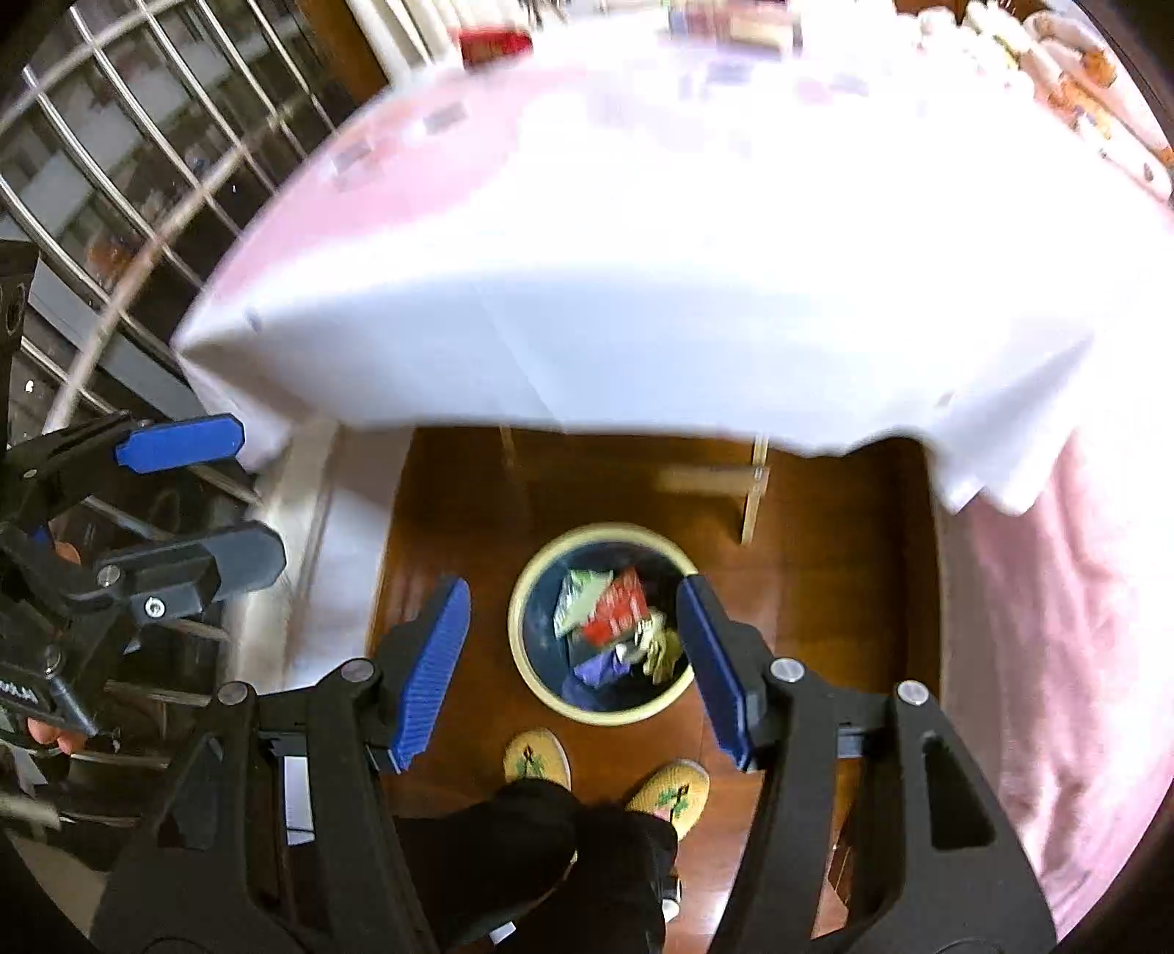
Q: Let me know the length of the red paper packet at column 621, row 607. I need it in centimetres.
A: About 10.9 cm, I think.
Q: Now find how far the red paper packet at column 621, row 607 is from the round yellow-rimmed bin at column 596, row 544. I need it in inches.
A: approx 4.3 in
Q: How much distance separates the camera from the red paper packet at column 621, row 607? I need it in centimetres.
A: I'd say 60.3 cm.
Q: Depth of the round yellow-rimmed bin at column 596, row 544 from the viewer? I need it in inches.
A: 22.5 in or so.
